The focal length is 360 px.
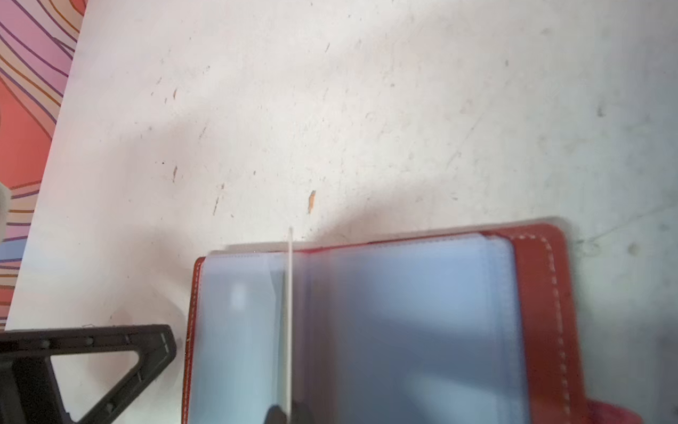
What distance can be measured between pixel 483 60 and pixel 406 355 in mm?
95

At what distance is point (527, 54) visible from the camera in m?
0.12

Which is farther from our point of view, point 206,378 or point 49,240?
point 49,240

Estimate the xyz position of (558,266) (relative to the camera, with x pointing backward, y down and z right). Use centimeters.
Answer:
(-10.4, 1.4, 5.6)

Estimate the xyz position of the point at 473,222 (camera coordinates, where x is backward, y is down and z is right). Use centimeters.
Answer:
(-12.1, 0.3, 4.1)

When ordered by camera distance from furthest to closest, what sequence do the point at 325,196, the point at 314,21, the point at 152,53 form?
the point at 152,53
the point at 314,21
the point at 325,196

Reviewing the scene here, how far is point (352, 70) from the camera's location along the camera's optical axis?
16.2cm

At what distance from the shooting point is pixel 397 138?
0.14 meters

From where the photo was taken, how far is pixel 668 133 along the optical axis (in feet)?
0.34

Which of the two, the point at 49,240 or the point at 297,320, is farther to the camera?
the point at 49,240

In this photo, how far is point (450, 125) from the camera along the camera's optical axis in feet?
0.43

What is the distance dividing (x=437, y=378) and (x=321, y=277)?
0.05m

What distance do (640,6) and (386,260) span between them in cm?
9.5

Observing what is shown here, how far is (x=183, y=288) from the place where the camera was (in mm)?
196

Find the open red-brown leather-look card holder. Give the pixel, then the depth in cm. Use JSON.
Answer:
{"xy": [540, 314], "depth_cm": 10.3}

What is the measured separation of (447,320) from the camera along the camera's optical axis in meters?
0.11

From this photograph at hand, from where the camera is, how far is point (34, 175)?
445 mm

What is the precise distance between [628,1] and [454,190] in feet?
0.21
